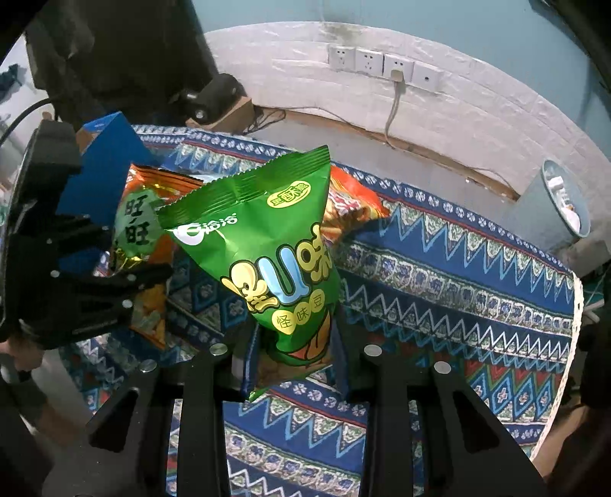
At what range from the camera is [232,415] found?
0.168 metres

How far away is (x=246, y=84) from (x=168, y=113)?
33.1cm

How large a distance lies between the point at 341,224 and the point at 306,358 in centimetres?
11.2

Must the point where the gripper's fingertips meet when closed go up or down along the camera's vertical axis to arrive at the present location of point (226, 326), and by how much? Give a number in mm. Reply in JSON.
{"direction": "down", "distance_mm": 37}

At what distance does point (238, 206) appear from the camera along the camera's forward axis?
3.53 inches

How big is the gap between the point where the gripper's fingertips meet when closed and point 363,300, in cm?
9.0

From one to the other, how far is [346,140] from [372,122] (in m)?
0.118

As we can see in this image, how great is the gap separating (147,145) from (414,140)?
76.6 centimetres

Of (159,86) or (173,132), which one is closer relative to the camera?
(173,132)

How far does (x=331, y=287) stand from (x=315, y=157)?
6.0cm

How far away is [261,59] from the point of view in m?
0.635

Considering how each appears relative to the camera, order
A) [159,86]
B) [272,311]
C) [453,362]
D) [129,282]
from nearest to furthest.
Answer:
1. [272,311]
2. [129,282]
3. [453,362]
4. [159,86]

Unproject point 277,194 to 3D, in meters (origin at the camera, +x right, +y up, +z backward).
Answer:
(-0.007, 0.022, -0.095)

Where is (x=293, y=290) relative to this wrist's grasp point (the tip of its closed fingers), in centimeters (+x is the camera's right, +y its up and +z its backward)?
(-0.2, 2.1, 4.5)

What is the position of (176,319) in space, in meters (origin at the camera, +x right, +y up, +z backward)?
(-0.121, -0.072, -0.210)

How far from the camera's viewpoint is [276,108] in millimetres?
845

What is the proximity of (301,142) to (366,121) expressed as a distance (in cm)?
24.4

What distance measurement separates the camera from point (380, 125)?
0.686m

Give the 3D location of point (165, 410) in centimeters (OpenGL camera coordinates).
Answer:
(-4.3, -5.4, -5.5)

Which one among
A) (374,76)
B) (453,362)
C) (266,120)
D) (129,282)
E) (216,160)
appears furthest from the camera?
(266,120)

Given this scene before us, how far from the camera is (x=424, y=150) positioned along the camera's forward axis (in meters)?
0.670

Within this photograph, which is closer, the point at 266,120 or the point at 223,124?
the point at 223,124

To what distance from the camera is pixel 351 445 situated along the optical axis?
14.7cm

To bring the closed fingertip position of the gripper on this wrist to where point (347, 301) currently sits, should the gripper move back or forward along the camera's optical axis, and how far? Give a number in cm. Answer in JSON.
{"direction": "forward", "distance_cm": 7.1}

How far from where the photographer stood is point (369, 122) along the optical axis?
0.701 m

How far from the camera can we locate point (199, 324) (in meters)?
0.207
